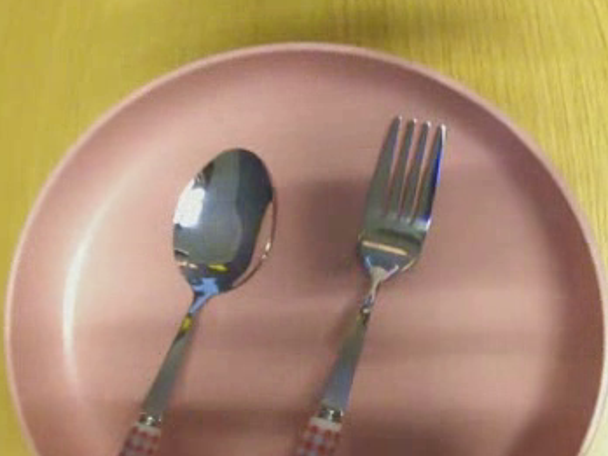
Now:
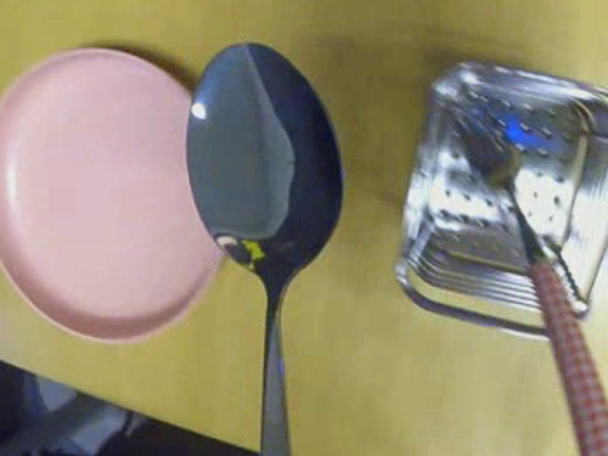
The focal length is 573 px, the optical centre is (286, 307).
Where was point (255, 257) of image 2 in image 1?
moved
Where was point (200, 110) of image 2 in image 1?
moved
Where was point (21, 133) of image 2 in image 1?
[91, 231]
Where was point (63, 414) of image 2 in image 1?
out of view
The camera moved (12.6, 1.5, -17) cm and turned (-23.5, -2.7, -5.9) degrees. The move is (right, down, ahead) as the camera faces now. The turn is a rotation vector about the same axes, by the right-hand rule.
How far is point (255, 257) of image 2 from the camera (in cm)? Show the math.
Same point in image 1: it moved, so can't triangulate
Depth by eye ≈ 15.2 cm
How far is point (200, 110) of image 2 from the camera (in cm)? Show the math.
Same point in image 1: it moved, so can't triangulate
Depth by eye ≈ 14.2 cm
